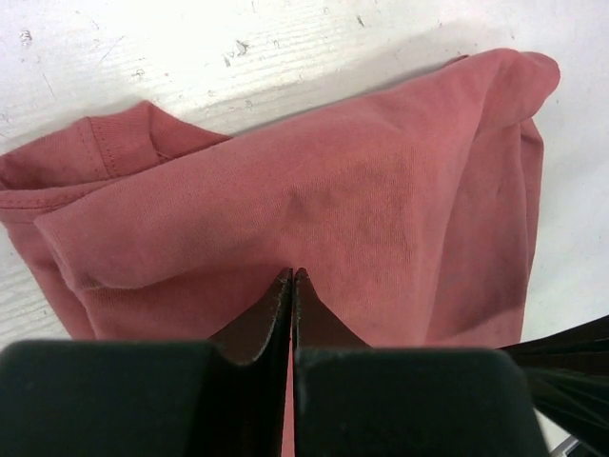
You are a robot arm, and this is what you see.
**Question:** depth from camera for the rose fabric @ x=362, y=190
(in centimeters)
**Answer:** 14.3 cm

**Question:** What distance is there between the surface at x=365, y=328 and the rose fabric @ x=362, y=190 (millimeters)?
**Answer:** 66 mm

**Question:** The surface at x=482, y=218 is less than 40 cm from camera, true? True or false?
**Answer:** True

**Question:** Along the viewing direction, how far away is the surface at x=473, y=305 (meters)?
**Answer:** 0.226 m

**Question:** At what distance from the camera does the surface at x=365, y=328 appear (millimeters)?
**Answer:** 169 mm

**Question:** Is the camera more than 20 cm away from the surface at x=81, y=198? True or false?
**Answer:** False

